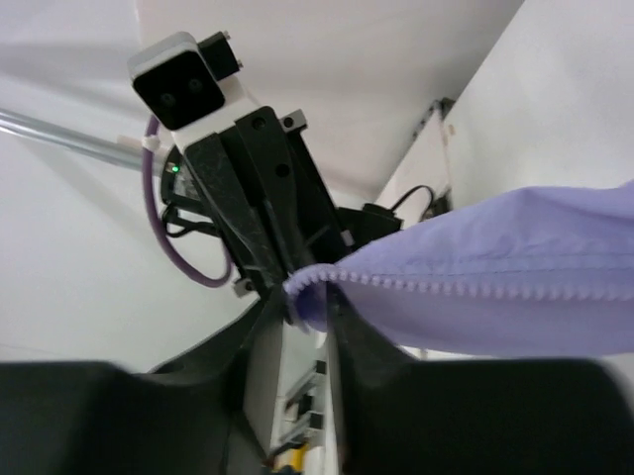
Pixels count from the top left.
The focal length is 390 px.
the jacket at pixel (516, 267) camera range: 12 cm
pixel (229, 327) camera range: 10 cm
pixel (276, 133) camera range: 22 cm
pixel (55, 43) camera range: 65 cm
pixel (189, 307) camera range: 118 cm
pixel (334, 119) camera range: 73 cm
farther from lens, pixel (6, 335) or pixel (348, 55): pixel (6, 335)
